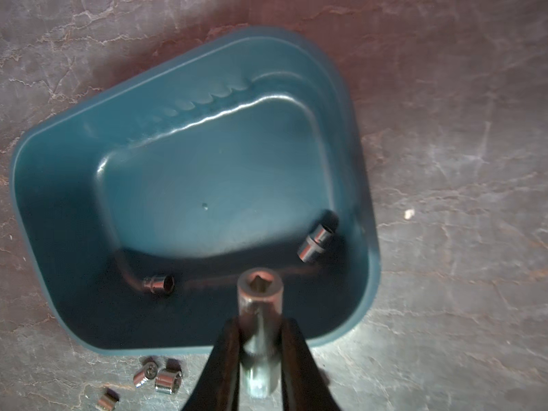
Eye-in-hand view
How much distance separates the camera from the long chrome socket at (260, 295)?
Estimated at 0.079 m.
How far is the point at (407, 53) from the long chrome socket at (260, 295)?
It comes to 0.171 m.
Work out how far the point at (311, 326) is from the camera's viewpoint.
Somewhere near 0.141 m.
